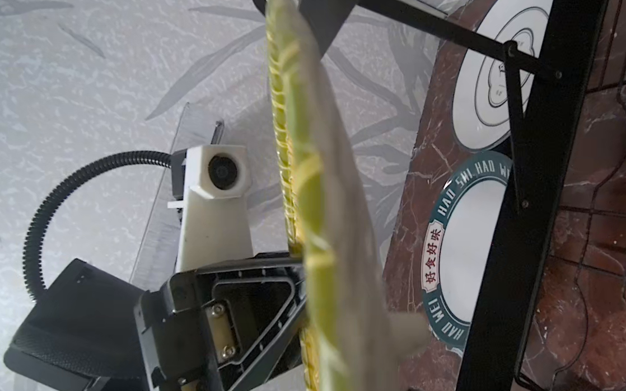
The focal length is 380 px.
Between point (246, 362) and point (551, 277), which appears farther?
point (551, 277)

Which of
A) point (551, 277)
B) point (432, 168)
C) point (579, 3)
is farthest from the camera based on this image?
point (432, 168)

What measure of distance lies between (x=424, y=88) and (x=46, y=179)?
0.665m

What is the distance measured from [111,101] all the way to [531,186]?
659mm

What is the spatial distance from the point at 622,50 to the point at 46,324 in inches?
17.57

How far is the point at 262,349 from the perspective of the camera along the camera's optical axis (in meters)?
0.200

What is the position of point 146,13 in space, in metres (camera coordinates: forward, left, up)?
(0.686, 0.263, 0.281)

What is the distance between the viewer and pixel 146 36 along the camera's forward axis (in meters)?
0.688

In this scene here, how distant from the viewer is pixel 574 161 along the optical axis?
0.290 metres

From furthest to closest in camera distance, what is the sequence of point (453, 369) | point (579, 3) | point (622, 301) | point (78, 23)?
point (78, 23) → point (453, 369) → point (579, 3) → point (622, 301)

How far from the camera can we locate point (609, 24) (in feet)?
0.929

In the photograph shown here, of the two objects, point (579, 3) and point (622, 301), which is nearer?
point (622, 301)

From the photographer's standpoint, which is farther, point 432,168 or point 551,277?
point 432,168

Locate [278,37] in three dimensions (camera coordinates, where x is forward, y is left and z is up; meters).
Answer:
(0.085, 0.007, 0.032)

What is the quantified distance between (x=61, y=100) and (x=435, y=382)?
680 millimetres

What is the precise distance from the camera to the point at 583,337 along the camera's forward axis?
0.247 metres

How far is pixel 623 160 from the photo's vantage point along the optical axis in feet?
0.798

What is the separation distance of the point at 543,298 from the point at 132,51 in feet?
2.275

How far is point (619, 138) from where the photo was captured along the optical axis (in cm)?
25.1

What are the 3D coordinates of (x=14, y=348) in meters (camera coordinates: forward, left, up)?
(0.266, 0.172, -0.085)

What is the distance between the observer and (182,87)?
701mm

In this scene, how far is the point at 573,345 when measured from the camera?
0.255 meters

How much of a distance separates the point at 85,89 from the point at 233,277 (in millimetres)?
596
